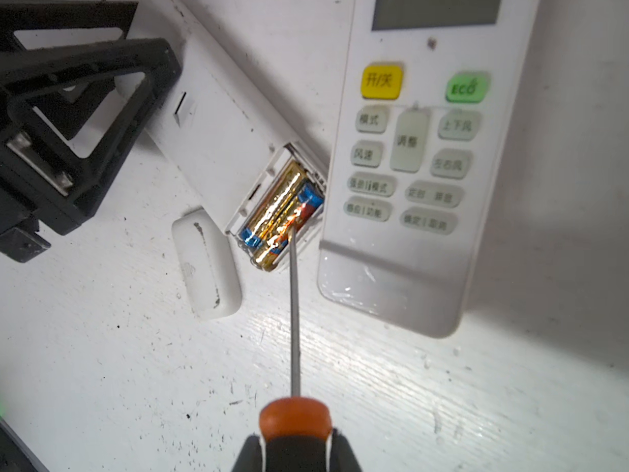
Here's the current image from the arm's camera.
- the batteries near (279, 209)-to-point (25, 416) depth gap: 196 millimeters
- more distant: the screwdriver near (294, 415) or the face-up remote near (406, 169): the face-up remote
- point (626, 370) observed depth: 106 millimeters
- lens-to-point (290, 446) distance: 74 millimeters
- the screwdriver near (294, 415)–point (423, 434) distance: 85 millimeters
